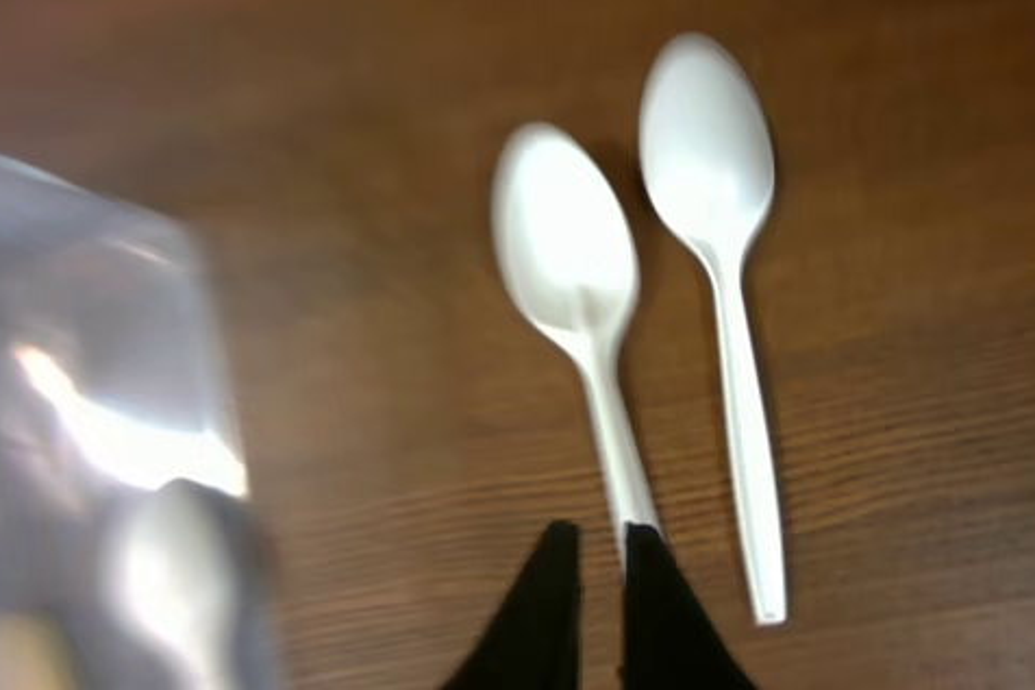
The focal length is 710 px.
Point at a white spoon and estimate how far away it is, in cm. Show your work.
Location: (705, 142)
Edges: (686, 35), (783, 619)
Size in pixels = √((783 − 686)² + (619 − 35)²) = 592 px
Physical size ≈ 16.9 cm
Depth = focal length × physical size ÷ size in pixels = 710 × 16.9 ÷ 592 = 20.3 cm
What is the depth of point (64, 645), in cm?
21.3
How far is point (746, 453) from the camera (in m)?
0.20
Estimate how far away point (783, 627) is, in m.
0.20
